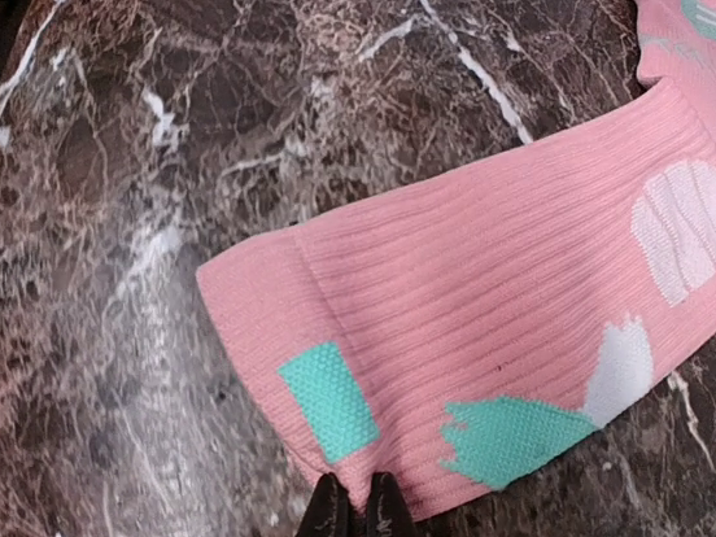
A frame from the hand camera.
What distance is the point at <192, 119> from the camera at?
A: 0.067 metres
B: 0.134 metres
B: 0.134 metres
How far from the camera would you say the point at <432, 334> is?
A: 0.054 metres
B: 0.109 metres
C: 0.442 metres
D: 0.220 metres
B: 0.109 metres
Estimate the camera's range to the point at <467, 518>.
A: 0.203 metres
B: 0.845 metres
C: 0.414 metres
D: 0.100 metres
D: 0.100 metres
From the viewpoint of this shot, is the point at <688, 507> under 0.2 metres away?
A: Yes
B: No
A: Yes
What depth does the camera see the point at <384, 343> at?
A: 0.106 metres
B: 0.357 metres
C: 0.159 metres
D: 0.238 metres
A: 0.106 metres
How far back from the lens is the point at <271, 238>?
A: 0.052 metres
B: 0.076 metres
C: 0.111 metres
C: 0.111 metres
